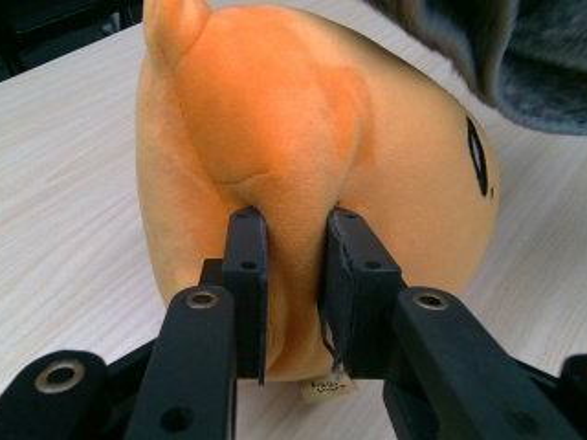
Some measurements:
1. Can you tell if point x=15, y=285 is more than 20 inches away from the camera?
no
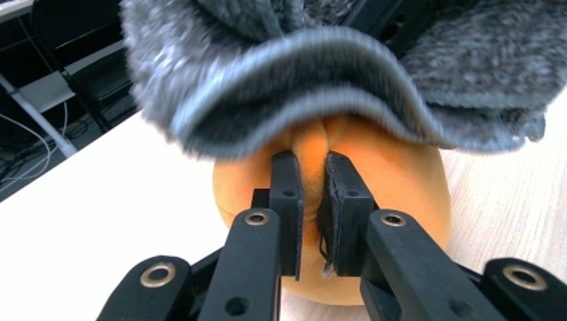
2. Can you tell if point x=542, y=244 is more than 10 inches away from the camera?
no
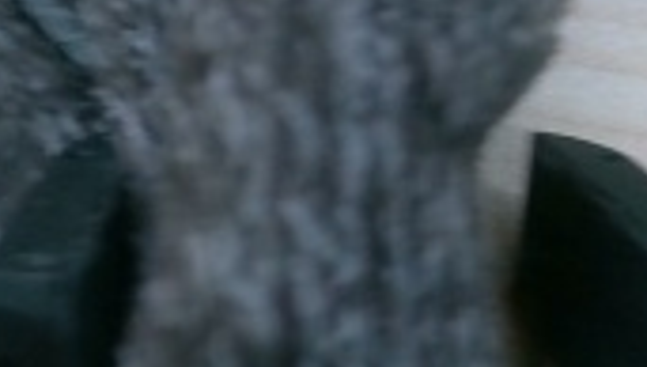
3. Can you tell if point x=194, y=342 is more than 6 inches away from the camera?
no
